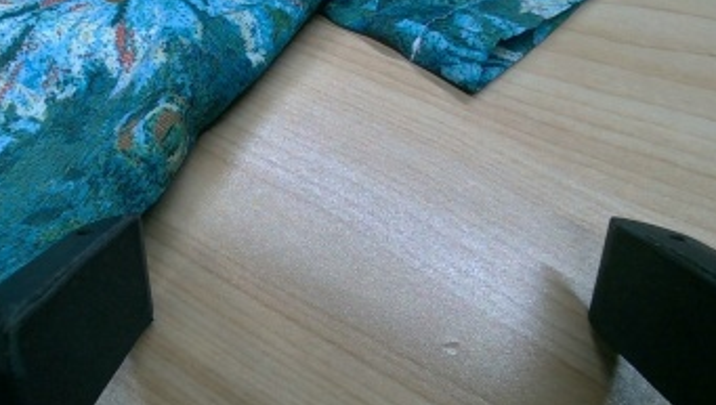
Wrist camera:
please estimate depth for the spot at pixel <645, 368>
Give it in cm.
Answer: 7.5 centimeters
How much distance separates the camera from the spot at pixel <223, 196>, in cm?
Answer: 10.6 centimeters
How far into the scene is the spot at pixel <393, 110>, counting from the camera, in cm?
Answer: 12.0 centimeters
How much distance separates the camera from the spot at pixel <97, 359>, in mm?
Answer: 64 millimeters
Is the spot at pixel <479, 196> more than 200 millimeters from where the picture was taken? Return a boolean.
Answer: False
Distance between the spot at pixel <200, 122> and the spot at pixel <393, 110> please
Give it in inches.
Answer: 1.9 inches
